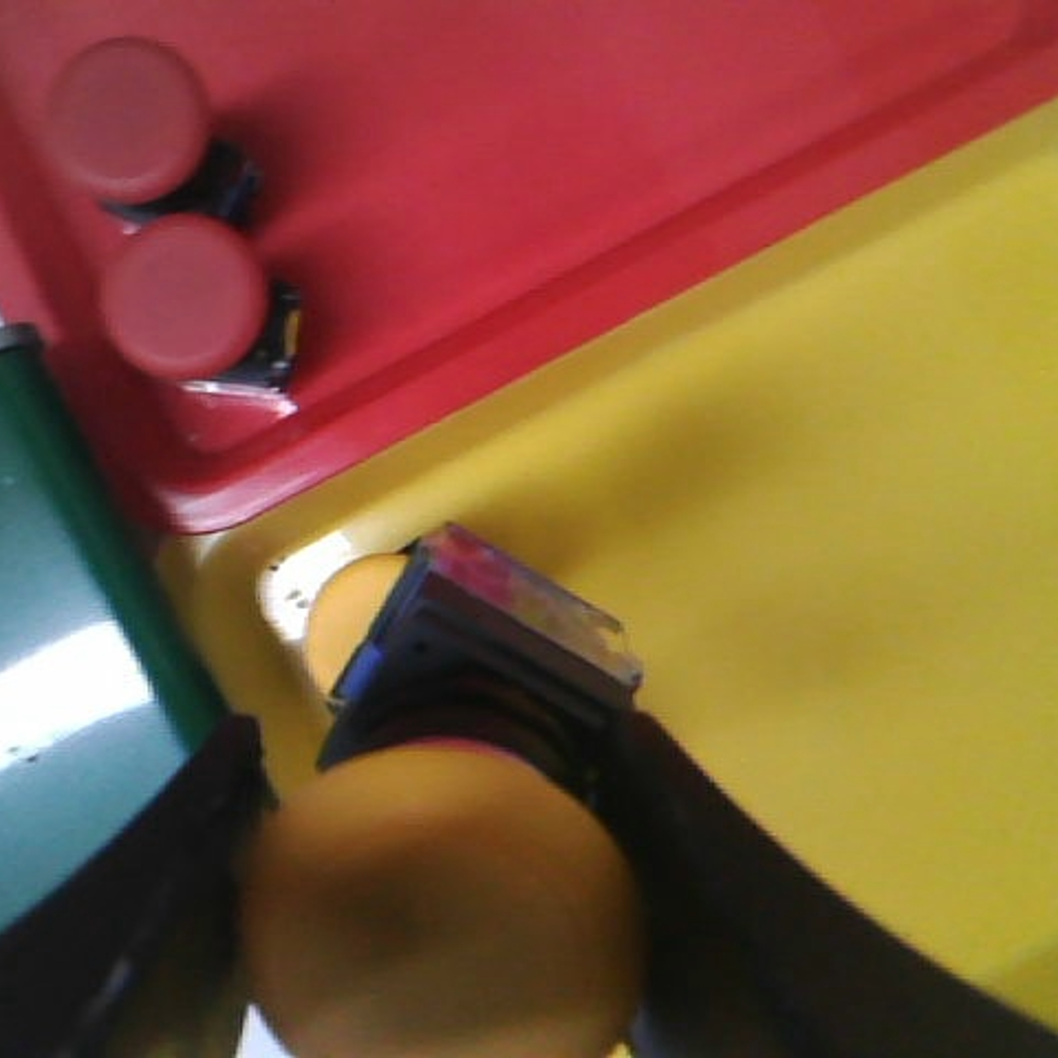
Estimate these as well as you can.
From the camera, how far is the adjoining red tray near (501, 175)? No need to be exact. Answer in a sentence. The camera depth at the adjoining red tray near (501, 175) is 13 in.
Of the two, the yellow tray near (845, 479) and the red button near (128, 109), which is closest to the camera? Answer in a sentence. The nearer to the camera, of the yellow tray near (845, 479) and the red button near (128, 109), is the red button.
Could a parallel gripper set to 0.7 in close around the red button near (128, 109)? (Y/N) N
